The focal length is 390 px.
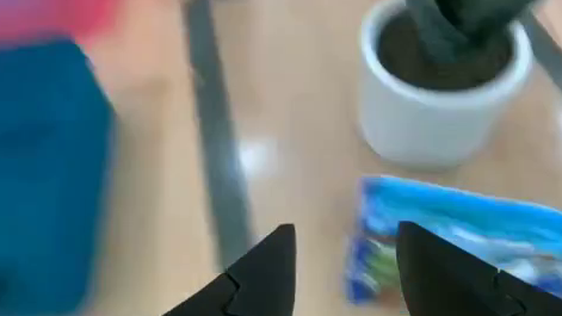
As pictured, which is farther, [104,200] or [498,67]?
[104,200]

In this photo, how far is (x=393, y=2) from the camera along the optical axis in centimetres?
23.5

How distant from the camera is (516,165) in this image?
10.17 inches

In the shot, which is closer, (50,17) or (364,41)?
(364,41)

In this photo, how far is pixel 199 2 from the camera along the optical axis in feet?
1.272

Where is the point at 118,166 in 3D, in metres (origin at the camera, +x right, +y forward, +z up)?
(-0.121, 0.298, -0.006)

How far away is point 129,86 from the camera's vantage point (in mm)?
339

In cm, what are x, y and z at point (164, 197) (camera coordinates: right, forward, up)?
(-8.2, 28.0, -2.8)

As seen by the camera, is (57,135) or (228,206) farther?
(57,135)

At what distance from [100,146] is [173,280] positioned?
12.8 cm

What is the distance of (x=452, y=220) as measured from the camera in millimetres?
217

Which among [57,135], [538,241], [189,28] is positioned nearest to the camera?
[538,241]

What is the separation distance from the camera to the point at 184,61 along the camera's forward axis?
1.141ft

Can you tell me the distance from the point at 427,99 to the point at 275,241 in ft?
0.487

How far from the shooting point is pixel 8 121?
0.325m

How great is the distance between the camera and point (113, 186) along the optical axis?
28.9 centimetres

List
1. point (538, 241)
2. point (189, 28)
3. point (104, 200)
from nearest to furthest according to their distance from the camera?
point (538, 241) < point (104, 200) < point (189, 28)

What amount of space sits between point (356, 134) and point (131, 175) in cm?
16.9

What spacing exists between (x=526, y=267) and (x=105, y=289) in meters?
0.253

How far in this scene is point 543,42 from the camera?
312mm

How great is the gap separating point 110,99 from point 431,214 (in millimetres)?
268

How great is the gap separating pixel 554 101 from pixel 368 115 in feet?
0.504

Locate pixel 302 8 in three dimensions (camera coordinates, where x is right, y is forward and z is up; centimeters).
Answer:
(2.1, 36.6, 14.0)
